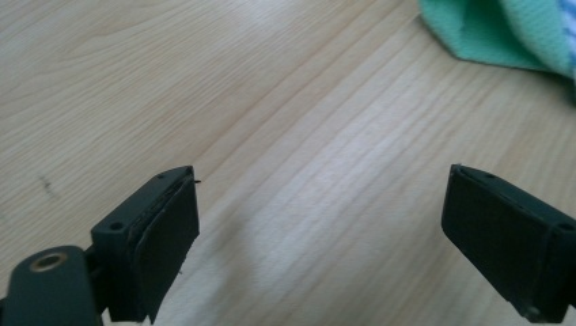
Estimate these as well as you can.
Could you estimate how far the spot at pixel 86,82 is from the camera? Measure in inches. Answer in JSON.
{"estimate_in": 6.1}
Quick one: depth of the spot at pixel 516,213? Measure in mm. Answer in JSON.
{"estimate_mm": 67}
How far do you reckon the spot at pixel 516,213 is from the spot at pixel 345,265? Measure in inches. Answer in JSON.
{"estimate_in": 2.4}
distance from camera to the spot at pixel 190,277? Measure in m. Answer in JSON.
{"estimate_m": 0.115}
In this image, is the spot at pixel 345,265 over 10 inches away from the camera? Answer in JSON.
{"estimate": false}
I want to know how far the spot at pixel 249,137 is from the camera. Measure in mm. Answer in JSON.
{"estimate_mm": 136}
